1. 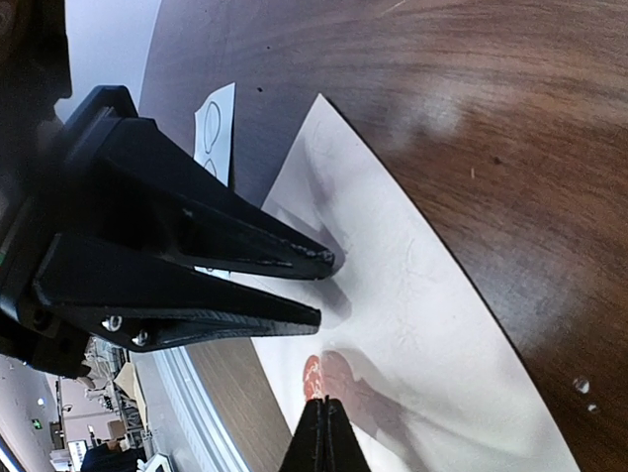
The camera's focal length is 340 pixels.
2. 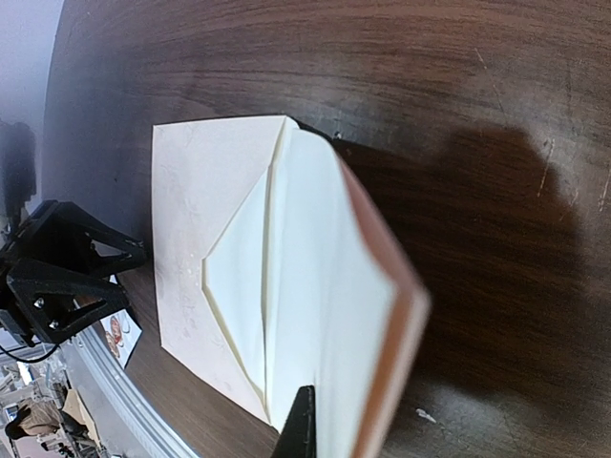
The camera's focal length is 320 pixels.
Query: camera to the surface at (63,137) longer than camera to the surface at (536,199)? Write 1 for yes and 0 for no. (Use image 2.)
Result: 1
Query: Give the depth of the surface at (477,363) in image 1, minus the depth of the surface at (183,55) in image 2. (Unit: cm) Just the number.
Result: -9.3
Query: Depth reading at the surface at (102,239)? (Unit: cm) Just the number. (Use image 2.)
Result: 19.5
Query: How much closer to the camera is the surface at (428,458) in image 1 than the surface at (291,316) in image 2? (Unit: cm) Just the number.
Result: 4.6
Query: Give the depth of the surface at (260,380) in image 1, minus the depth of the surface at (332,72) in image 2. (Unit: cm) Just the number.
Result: 4.9
